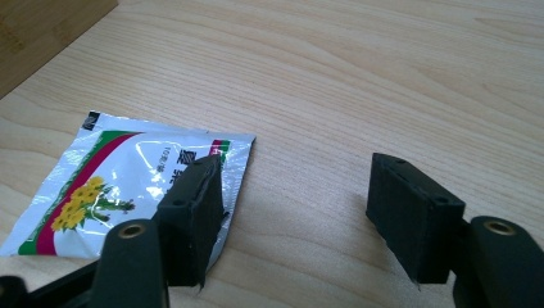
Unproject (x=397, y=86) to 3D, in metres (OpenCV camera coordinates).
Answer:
(0.064, -0.034, 0.141)

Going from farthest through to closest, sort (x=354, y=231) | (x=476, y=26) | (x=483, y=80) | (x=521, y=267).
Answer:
(x=476, y=26)
(x=483, y=80)
(x=354, y=231)
(x=521, y=267)

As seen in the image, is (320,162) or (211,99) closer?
(320,162)

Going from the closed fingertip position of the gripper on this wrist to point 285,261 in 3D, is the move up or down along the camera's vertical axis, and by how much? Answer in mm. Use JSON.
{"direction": "down", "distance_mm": 32}

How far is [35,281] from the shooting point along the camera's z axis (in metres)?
0.103

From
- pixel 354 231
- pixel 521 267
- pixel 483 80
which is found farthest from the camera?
pixel 483 80

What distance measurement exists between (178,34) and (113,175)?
106mm

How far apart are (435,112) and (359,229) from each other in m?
0.070

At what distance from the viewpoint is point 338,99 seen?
0.139 meters

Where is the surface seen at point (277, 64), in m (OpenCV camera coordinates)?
(0.003, -0.049, 0.155)

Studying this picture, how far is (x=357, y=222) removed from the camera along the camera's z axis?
0.106 metres

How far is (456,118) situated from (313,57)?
7.8 centimetres

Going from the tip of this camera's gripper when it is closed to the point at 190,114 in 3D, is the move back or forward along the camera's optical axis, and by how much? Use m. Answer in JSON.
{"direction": "forward", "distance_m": 0.027}

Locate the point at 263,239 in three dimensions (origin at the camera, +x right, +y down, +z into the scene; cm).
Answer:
(-0.3, 3.2, 10.6)

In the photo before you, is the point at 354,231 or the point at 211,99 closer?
the point at 354,231

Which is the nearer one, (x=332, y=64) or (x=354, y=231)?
(x=354, y=231)

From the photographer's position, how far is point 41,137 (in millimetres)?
138

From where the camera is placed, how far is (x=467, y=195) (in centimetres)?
10.9

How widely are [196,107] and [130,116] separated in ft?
0.113

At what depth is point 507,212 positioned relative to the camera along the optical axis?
10.5 cm

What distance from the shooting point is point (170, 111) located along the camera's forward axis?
142mm

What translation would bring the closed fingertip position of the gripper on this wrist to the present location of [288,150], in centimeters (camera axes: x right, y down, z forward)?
(-0.1, -0.8, 1.3)

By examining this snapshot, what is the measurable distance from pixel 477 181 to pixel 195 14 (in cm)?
18.5

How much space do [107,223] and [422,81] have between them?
6.13 inches

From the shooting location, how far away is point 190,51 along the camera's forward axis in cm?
16.5

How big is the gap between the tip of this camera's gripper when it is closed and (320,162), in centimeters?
1.5

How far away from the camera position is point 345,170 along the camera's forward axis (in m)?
0.118
